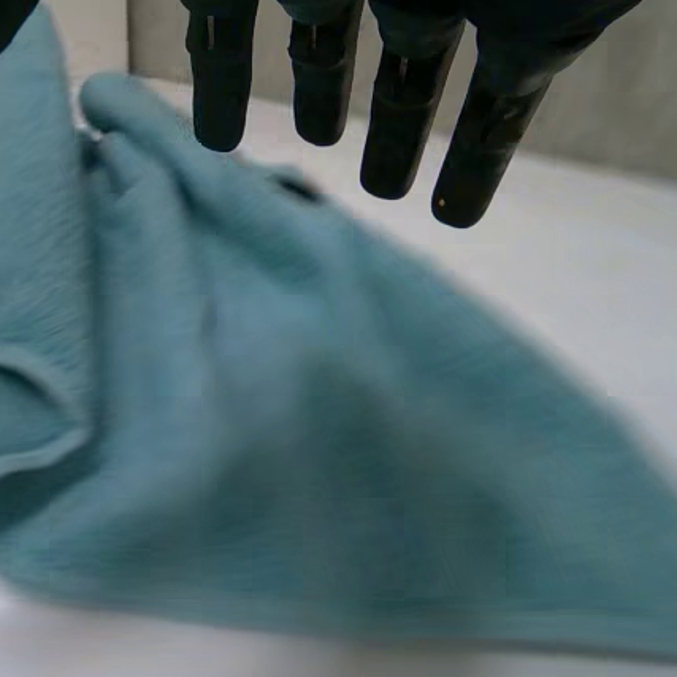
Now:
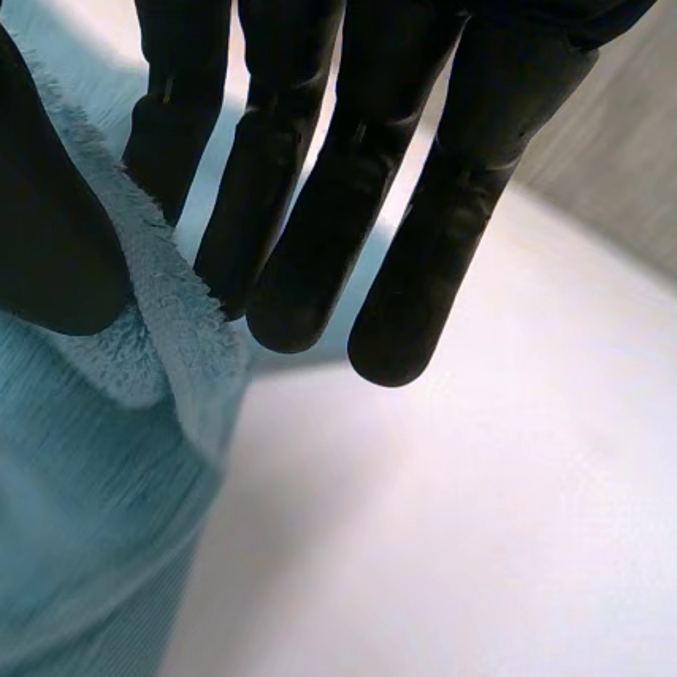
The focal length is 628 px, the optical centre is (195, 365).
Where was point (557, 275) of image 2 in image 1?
[617, 227]
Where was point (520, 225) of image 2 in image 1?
[557, 192]
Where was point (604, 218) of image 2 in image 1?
[643, 158]
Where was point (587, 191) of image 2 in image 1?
[613, 138]
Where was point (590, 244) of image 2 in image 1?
[639, 188]
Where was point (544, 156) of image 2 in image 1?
[555, 119]
